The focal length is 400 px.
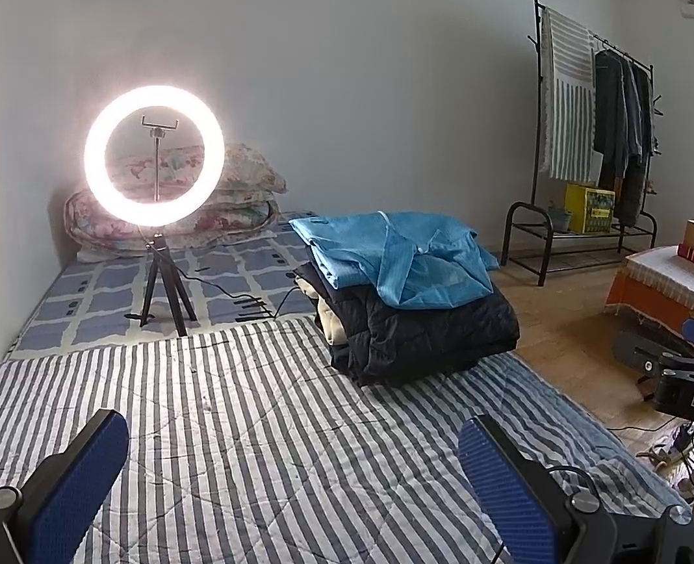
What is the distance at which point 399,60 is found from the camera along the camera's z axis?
5.597 feet

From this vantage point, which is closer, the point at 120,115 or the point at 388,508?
the point at 388,508

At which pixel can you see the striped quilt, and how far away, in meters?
[288,475], 0.418 meters

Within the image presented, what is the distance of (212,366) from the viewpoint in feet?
2.039

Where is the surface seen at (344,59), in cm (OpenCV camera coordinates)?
(1.7, -99.9, 159.9)

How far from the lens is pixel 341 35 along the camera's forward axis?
5.080 feet

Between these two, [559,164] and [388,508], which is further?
[559,164]

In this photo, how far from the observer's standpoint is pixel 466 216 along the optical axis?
219.9 cm

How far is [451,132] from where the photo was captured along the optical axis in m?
1.968

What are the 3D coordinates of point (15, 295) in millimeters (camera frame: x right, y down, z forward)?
(-787, 23, 712)

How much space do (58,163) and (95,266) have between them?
1.331 feet

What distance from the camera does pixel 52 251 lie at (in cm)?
100.7

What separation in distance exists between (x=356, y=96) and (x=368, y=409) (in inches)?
60.47

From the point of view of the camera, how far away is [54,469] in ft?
0.220

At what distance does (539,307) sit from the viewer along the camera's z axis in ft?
5.481

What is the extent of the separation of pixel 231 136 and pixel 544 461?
1536 millimetres

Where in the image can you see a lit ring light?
[154,152]

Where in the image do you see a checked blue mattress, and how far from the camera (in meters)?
(106,300), 0.868 meters

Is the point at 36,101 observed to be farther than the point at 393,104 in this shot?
No

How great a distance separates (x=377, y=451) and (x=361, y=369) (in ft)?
0.431
